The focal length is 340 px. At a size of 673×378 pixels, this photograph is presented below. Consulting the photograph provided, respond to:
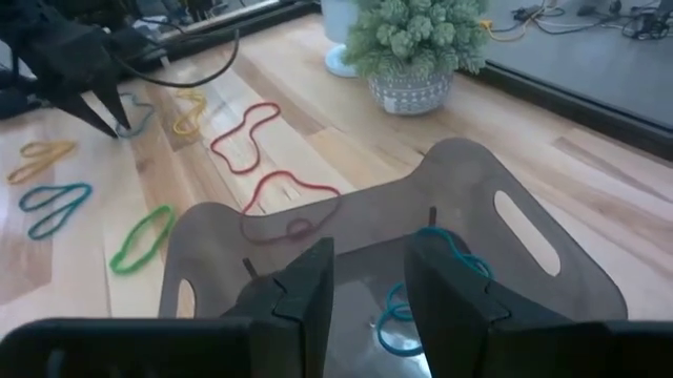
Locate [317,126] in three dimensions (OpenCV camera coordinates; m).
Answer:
(-0.024, -0.075, 0.398)

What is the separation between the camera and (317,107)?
16.89 inches

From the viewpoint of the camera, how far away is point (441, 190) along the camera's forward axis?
248 mm

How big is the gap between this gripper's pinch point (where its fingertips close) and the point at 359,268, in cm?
15.3

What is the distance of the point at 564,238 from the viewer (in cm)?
16.7

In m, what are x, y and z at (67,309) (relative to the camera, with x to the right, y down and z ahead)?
(-0.211, 0.092, 0.264)

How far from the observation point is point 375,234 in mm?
277

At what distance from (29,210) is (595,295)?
0.49 metres

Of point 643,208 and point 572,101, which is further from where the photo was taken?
point 572,101

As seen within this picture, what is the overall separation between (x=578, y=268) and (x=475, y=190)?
0.08 metres

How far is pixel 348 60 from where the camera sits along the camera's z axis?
353 mm

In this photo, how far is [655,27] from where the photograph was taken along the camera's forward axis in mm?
2182

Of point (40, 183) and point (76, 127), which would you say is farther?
point (76, 127)

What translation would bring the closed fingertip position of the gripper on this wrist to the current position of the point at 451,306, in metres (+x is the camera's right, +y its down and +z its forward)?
(0.014, 0.006, -0.037)

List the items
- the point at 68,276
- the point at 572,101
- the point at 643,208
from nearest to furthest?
1. the point at 643,208
2. the point at 68,276
3. the point at 572,101

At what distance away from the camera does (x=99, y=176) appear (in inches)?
15.19

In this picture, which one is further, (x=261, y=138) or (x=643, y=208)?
(x=261, y=138)

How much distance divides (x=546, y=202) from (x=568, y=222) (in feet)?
0.07

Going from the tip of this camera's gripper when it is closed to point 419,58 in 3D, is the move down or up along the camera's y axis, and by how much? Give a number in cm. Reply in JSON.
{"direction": "up", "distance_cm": 13.9}

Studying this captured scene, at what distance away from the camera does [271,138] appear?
39.5 cm

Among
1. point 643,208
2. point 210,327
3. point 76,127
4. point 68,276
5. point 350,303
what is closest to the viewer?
point 210,327

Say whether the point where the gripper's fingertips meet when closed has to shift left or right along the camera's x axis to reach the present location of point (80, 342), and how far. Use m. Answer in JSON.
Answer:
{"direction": "left", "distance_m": 0.038}

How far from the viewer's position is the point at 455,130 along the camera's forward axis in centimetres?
36.0

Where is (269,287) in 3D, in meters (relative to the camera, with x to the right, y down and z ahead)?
(-0.014, 0.020, 0.071)

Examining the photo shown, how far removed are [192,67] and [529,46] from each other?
7.920 ft

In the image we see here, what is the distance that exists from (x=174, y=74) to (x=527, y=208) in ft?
1.87

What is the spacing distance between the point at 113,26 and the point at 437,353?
0.66 meters
